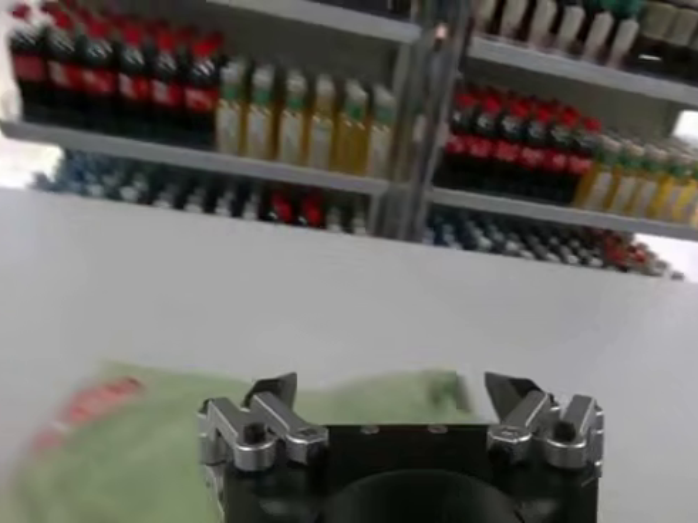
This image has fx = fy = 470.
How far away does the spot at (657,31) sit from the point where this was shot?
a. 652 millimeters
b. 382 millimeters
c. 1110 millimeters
c

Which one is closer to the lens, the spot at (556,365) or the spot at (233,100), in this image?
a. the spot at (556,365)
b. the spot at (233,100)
a

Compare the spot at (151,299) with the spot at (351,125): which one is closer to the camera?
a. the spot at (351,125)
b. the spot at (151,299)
b

